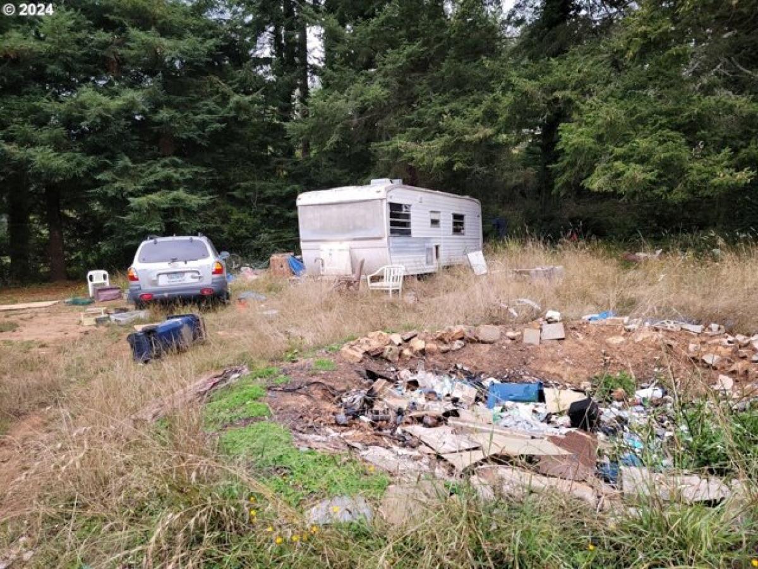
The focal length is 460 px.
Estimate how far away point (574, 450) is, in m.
2.722
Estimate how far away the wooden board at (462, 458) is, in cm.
274.2
